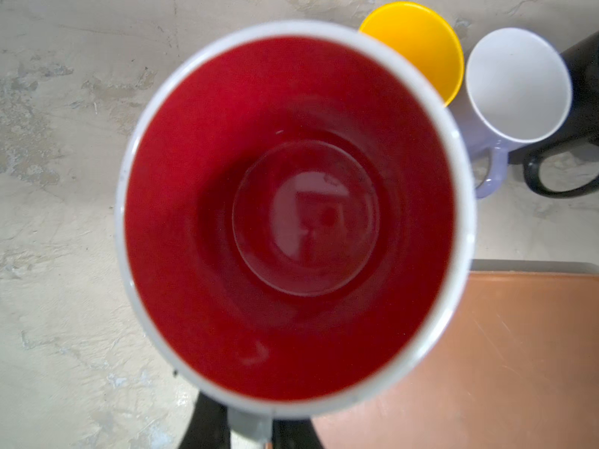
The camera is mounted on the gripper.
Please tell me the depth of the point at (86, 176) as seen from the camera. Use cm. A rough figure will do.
It's roughly 22 centimeters from the lens.

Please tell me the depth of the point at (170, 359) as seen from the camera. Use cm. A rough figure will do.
It's roughly 6 centimeters from the lens.

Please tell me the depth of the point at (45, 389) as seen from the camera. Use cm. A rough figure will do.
It's roughly 20 centimeters from the lens.

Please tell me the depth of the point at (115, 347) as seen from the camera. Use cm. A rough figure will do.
It's roughly 21 centimeters from the lens.

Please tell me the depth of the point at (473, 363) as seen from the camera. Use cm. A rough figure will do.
It's roughly 28 centimeters from the lens.

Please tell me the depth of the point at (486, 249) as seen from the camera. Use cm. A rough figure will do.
It's roughly 30 centimeters from the lens.

